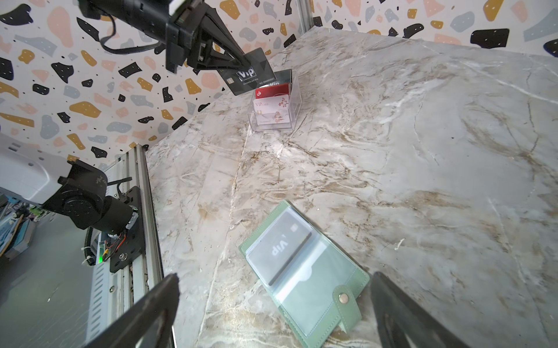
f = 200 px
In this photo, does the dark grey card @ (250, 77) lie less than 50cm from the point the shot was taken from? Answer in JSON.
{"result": true}
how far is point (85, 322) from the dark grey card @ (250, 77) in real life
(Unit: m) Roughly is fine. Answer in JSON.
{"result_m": 0.47}
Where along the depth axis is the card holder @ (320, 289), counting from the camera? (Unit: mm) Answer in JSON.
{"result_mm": 237}
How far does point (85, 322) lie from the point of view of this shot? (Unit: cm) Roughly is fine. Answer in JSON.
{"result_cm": 33}
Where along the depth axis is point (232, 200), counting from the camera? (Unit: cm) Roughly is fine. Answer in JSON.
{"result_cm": 37}
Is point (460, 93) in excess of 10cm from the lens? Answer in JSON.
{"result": true}
